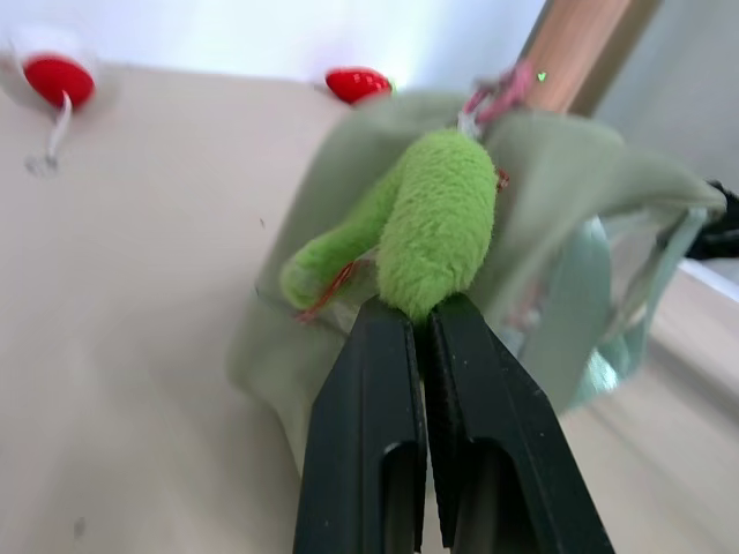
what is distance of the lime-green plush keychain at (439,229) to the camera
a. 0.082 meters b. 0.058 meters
a.
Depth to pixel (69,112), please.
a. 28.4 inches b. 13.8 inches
b.
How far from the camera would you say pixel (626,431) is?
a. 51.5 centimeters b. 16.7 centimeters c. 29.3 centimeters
c.
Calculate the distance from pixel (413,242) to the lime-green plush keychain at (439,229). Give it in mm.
5 millimeters.
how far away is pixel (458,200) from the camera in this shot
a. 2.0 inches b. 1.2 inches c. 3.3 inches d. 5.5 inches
c.
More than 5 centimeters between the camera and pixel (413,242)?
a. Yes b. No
a.
